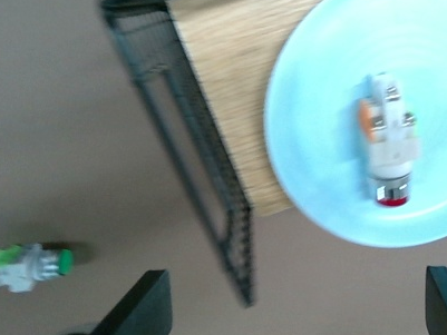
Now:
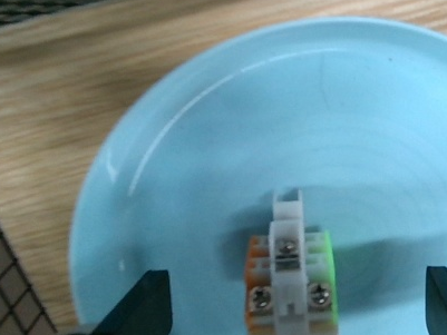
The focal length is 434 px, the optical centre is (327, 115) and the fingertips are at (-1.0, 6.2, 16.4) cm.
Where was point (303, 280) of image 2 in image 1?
[401, 106]
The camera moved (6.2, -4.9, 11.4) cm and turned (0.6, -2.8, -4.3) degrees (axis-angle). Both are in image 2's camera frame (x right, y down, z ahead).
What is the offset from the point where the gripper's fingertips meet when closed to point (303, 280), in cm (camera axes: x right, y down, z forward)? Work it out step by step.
Match in image 1: (401, 106)
Lens distortion: small
With the camera's turn undone = (401, 106) rotated by (-0.6, 2.8, 4.3) degrees = (423, 117)
Parallax in y = 117 − 280 = -163 px
Pixels from centre = 117 − 115 = 2 px
Depth = (focal length × move down − pixels from centre × move ahead) / parallax = (434 × (-4.9) − 2 × 11.4) / (-163) = (-2126.6 − 22.8) / (-163) = -2149.4 / (-163) = 13.2 cm
Right of the camera = (x − centre x) × depth / focal length = (303 − 327) × 13.2 / 434 = -0.7 cm
Down from the camera = (y − centre y) × depth / focal length = (280 − 115) × 13.2 / 434 = 5.0 cm
Offset = (right, down, depth) − fingertips = (-0.7, 5.0, 13.2) − (-1.0, 6.2, 16.4) = (0.3, -1.2, -3.2) cm
Between the fingers? maybe
